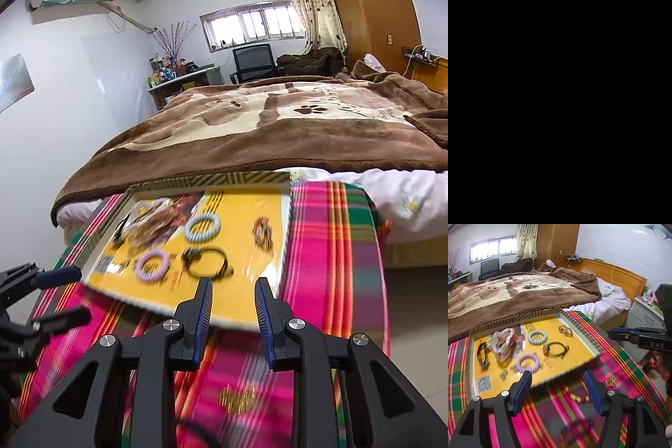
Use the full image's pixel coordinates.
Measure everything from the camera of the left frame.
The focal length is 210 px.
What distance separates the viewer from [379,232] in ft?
1.03

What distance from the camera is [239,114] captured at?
2.608 ft

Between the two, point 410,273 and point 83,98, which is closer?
point 410,273

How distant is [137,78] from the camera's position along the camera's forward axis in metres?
1.78

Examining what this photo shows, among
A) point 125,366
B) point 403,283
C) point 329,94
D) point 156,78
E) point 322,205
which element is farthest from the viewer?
point 156,78

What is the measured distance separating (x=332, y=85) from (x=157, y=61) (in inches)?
80.34

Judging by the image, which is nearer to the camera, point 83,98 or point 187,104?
point 187,104

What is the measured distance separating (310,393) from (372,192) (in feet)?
1.35

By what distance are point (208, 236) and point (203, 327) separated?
0.667 ft

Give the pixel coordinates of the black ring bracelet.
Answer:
[206,262]

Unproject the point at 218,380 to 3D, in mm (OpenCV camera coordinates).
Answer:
(-6, 148, 161)

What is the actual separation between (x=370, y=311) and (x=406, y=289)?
0.66 meters

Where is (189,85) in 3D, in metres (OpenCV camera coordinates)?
(-0.402, -1.577, 2.026)

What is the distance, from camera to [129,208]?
16.42 inches

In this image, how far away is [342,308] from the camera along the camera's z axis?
0.579ft

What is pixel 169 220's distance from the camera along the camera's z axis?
34.0cm

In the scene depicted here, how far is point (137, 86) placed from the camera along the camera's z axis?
1.79 m

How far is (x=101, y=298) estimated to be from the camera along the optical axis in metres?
0.27
